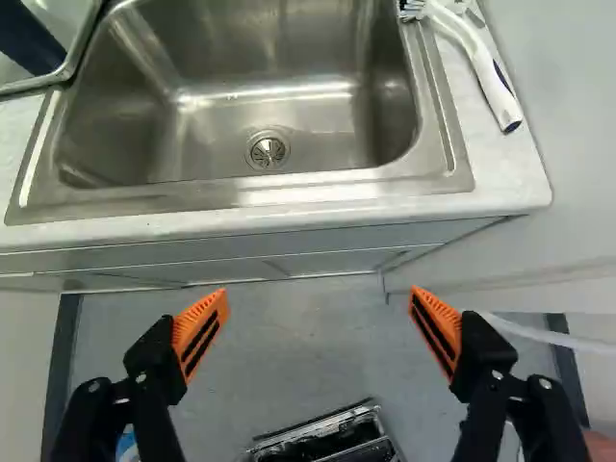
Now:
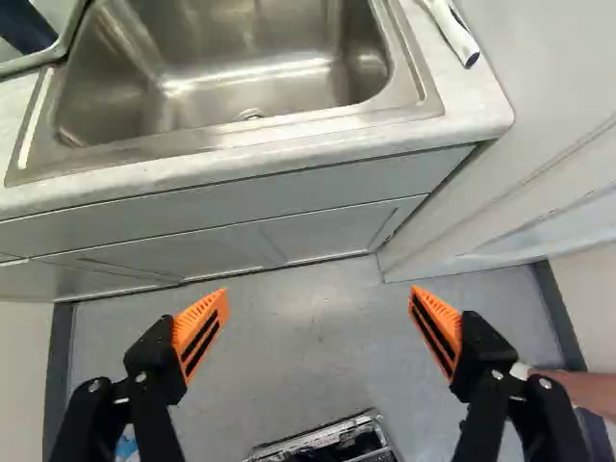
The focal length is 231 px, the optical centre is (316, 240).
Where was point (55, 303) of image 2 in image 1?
[62, 295]
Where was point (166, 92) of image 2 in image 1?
[179, 107]
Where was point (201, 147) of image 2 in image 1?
[207, 204]
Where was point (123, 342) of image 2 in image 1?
[127, 334]
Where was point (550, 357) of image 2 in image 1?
hidden
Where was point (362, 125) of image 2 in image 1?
[380, 195]
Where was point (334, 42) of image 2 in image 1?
[360, 68]
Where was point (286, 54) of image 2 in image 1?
[307, 74]
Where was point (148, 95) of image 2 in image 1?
[160, 114]
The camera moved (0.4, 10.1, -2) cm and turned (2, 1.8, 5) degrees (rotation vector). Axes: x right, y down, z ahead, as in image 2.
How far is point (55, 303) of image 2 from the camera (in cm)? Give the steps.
In image 1: (62, 295)
Lens distortion: too large to triangulate
Depth ≈ 103.4 cm
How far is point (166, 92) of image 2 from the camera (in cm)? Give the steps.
In image 1: (179, 107)
Lens distortion: small
With the camera's turn undone = (179, 107) rotated by (-2, -1.8, -5) degrees = (161, 128)
Parallax in y = 128 − 92 = 36 px
Pixels from centre = 128 − 240 = -112 px
Depth = (focal length × move down − pixels from centre × move ahead) ÷ parallax = (231 × 10.1 − (-112) × (-2)) ÷ 36 = (2333.1 − 224) ÷ 36 = 2109.1 ÷ 36 = 58.6 cm
